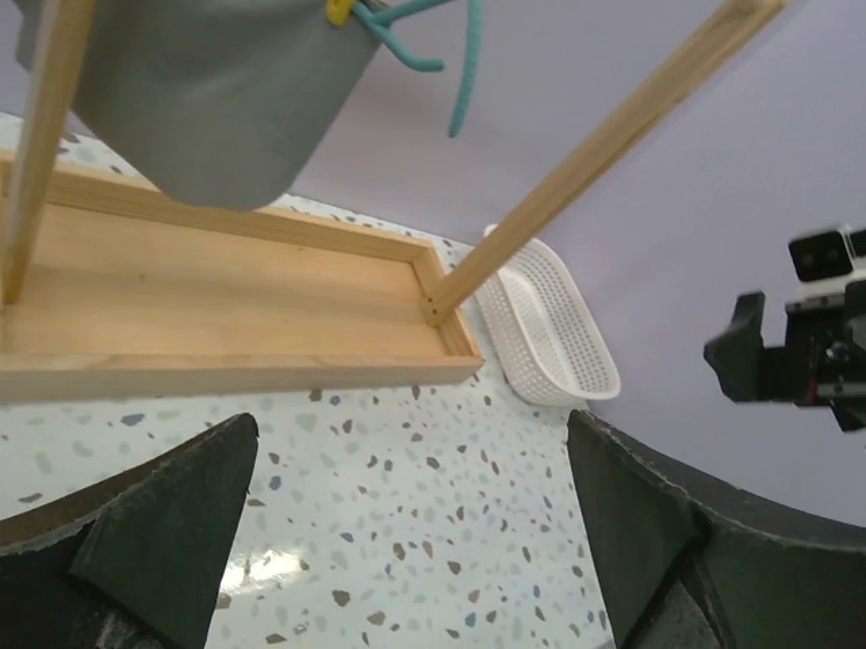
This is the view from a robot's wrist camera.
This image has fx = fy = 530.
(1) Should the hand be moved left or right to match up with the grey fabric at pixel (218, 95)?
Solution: Left.
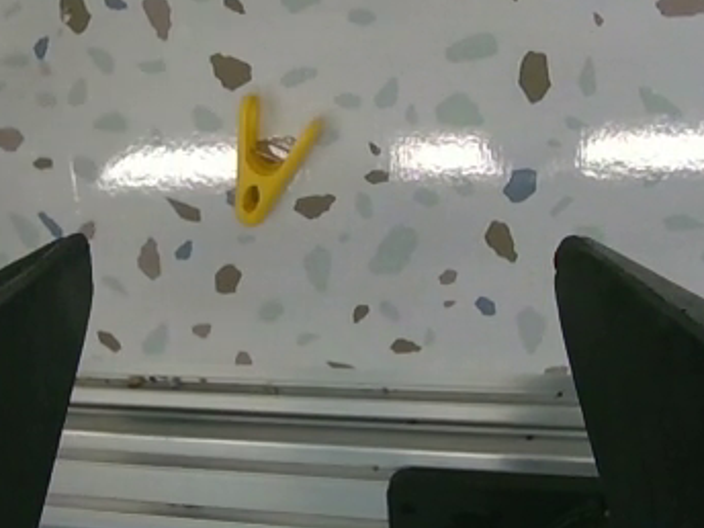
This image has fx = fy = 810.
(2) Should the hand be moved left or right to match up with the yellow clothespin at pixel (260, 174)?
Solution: Left.
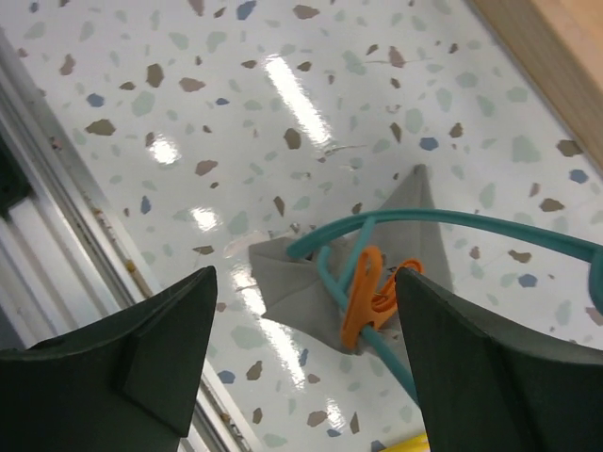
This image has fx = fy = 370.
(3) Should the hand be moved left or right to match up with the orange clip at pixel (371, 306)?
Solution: Right.
